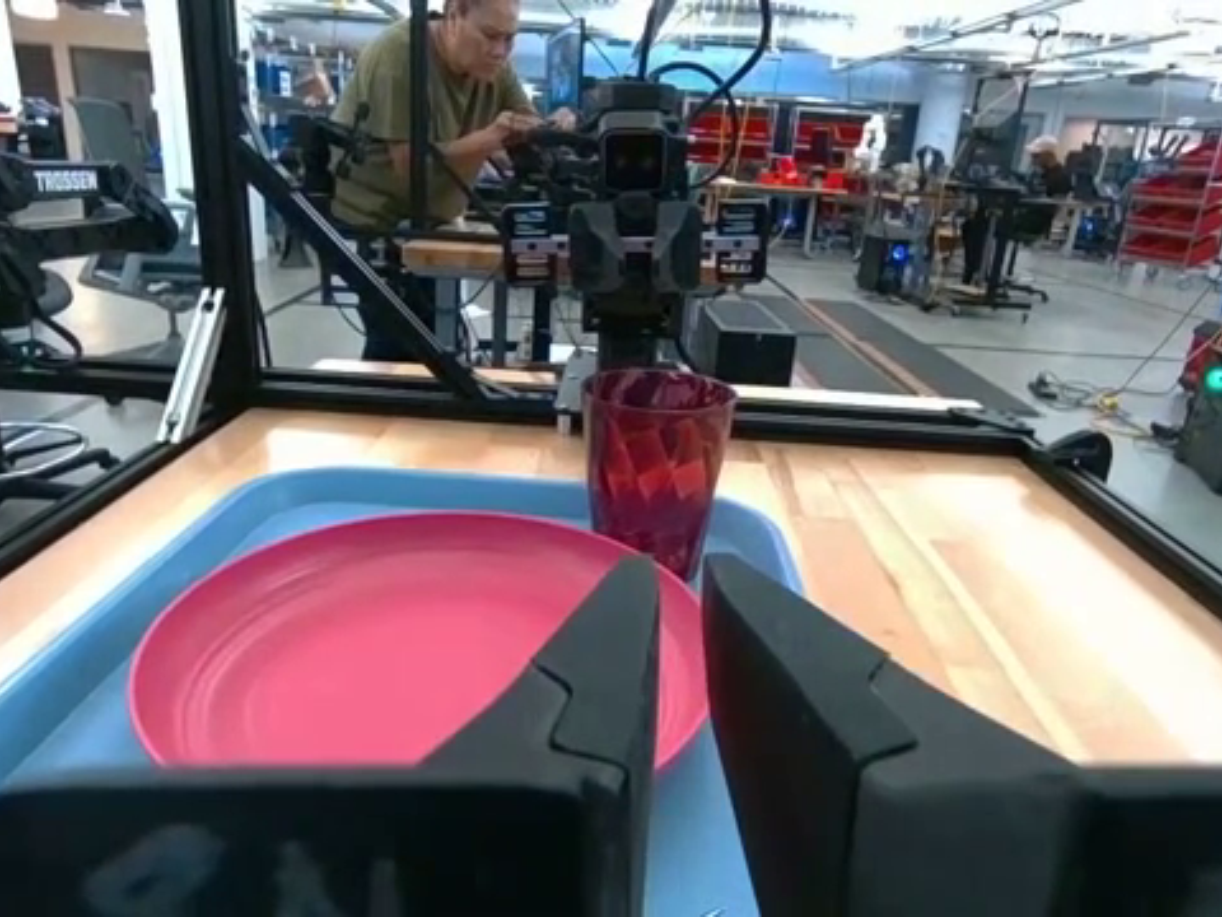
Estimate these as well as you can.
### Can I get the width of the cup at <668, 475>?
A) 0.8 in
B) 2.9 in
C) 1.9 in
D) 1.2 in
B

